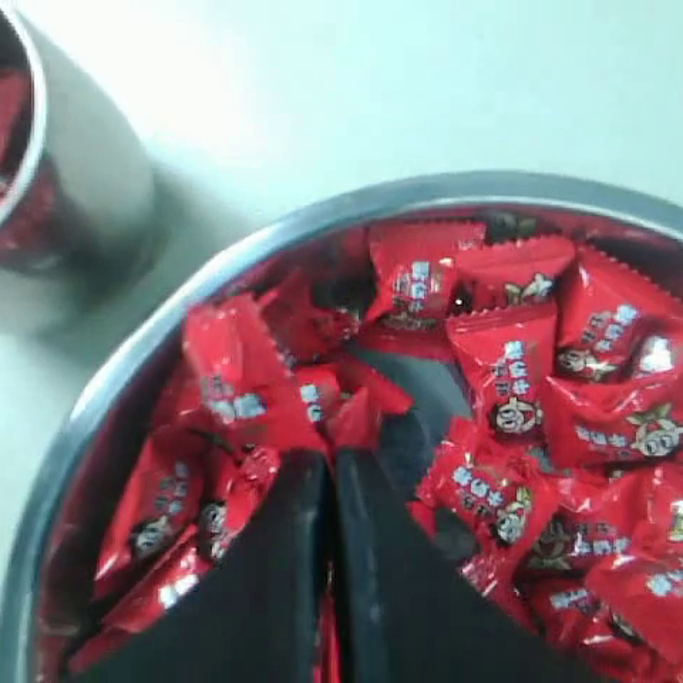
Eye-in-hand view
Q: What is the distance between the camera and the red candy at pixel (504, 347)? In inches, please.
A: 7.1 in
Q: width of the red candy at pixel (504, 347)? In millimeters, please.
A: 22 mm
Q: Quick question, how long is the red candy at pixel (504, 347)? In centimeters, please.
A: 3.5 cm
